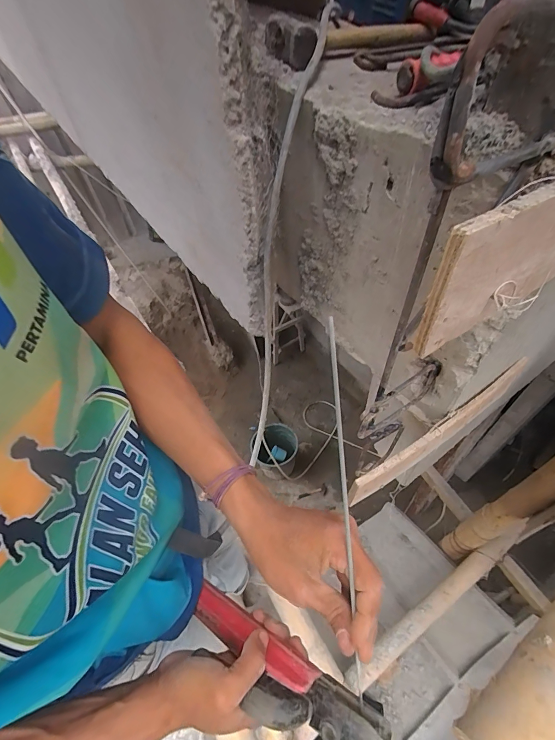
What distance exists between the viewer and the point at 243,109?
1.437 ft

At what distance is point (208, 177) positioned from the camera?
57.1cm

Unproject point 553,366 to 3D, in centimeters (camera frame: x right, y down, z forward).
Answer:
(169.6, -1.4, 200.9)

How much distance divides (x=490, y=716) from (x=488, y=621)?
1157mm

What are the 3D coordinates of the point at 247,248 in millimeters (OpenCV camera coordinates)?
(-41, -188, 575)

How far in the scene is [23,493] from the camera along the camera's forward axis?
0.690ft

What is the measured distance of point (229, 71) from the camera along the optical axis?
0.41 meters

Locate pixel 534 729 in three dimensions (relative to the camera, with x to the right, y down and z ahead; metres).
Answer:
(0.216, 0.302, 0.260)

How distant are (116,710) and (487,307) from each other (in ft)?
1.41

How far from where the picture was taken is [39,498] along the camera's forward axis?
8.72 inches

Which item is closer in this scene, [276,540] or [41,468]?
[41,468]

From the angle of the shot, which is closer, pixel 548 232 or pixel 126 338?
pixel 548 232

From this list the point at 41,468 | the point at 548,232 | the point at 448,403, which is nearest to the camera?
the point at 41,468

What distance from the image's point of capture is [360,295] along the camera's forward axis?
1.940ft

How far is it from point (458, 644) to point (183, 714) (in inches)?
49.90

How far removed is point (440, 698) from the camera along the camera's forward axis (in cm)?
100.1

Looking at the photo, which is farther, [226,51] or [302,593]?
[226,51]

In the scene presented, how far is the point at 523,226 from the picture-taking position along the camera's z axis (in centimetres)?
22.3

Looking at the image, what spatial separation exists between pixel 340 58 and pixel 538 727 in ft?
2.81

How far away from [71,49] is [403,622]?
1857 millimetres

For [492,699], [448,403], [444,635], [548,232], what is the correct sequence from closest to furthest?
[548,232] → [492,699] → [448,403] → [444,635]

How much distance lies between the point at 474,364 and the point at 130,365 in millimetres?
412

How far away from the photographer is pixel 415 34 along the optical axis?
1.881 feet
